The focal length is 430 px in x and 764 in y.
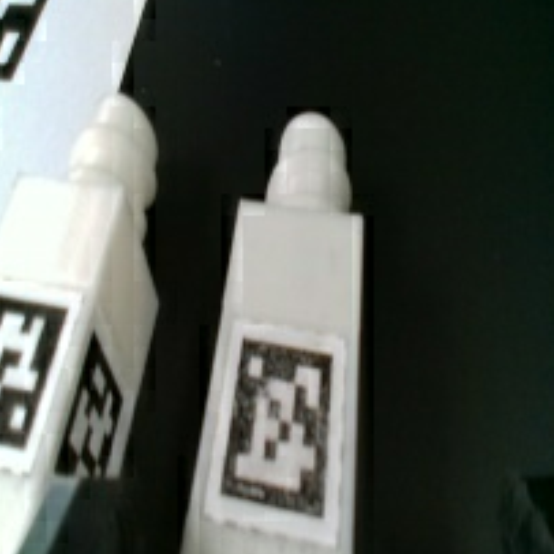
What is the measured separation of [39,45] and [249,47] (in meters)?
0.089

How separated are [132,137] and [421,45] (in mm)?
111

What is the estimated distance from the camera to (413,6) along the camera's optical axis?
0.178 m

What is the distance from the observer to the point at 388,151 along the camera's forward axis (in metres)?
0.150

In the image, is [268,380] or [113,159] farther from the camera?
[113,159]

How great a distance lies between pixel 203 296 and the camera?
0.439 ft

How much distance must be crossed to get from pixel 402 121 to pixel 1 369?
128mm

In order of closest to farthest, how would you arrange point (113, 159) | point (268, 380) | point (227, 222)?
point (268, 380), point (113, 159), point (227, 222)

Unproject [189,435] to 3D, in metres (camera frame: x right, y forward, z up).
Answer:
(-0.024, 0.118, -0.024)

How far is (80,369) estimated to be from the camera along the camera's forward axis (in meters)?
0.096

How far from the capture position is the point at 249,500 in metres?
0.079

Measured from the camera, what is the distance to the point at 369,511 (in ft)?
0.352

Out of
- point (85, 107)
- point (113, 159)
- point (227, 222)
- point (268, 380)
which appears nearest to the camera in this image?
point (268, 380)

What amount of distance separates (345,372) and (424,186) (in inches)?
2.85

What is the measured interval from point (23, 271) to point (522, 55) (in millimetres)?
171

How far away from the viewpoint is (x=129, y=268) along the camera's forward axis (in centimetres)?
11.3

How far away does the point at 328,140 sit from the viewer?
0.120m

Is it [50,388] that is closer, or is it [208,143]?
[50,388]

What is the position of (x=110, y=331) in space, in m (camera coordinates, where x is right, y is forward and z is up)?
(-0.041, 0.107, -0.007)

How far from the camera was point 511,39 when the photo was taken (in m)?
0.167

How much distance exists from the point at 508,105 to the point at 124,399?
0.462 feet

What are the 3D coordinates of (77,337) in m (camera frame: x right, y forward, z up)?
(-0.044, 0.097, -0.007)

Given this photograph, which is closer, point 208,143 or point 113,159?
point 113,159
